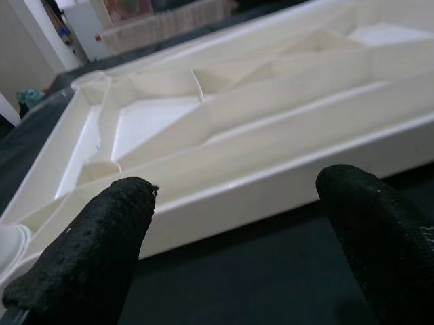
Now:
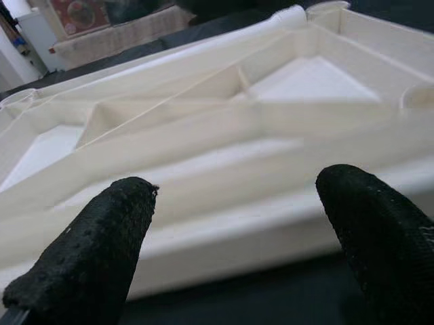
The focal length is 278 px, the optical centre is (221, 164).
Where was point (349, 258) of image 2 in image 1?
on the gripper
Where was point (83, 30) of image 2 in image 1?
[128, 19]
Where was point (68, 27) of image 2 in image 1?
[114, 16]
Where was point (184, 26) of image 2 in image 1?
[225, 14]
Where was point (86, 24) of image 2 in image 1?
[130, 13]
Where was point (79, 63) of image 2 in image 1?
[122, 50]
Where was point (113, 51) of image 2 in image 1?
[155, 40]
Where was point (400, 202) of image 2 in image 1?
on the gripper
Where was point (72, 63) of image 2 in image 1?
[116, 51]
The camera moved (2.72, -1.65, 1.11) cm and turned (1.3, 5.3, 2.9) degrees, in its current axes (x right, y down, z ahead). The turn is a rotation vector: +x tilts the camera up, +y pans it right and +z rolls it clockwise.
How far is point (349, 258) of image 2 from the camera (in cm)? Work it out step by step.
Same point in image 1: it moves with the camera, so can't triangulate
Estimated depth ≈ 8.3 cm
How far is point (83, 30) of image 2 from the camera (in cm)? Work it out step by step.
Same point in image 1: (128, 19)
Lens distortion: small
Corrected for the turn = (128, 19) rotated by (-1.3, -5.3, -2.9) degrees = (92, 27)
Disparity in x = 92 − 83 = 9 px, too small to triangulate
Estimated depth ≈ 95.6 cm
